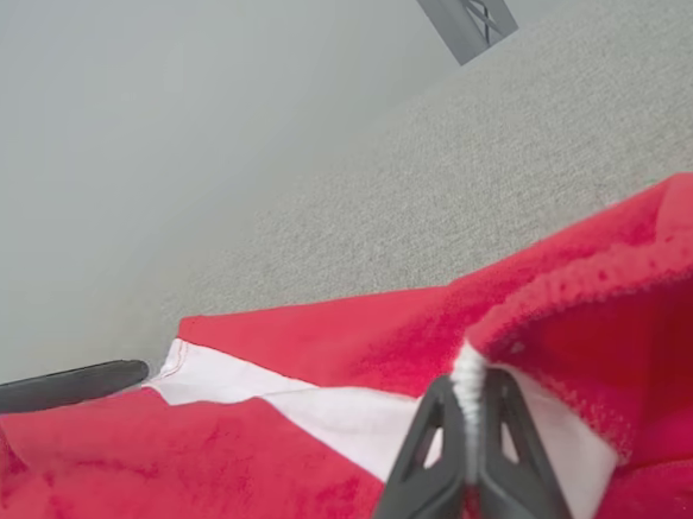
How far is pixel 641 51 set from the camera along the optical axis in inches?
8.48

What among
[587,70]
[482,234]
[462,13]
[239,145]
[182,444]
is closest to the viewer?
[182,444]

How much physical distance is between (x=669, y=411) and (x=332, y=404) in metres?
0.088

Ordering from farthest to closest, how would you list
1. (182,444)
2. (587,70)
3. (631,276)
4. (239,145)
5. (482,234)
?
(239,145) → (587,70) → (482,234) → (182,444) → (631,276)

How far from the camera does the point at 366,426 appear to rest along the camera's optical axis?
0.478 ft

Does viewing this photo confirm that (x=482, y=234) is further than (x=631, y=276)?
Yes

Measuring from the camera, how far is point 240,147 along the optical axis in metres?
0.701

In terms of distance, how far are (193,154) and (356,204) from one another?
0.465 meters

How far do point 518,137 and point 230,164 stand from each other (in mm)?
524

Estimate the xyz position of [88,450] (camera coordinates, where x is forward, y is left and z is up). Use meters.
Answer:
(0.188, 0.077, -0.058)

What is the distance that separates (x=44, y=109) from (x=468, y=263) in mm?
639

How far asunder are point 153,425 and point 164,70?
0.549 meters

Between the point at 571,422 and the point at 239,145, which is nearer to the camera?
the point at 571,422

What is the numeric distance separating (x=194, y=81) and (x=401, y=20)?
0.221 meters

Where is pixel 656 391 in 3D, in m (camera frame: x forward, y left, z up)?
(0.100, -0.058, -0.024)

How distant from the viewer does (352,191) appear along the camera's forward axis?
30.3 cm

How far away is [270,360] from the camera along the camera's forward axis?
0.730ft

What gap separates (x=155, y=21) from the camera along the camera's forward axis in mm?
634

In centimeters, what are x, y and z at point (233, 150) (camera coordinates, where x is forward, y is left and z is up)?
(70.4, 12.0, 11.8)

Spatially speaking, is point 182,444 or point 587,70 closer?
point 182,444

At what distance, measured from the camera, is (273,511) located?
0.145 m

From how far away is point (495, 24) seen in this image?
0.589m

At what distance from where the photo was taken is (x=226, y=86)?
0.659 m
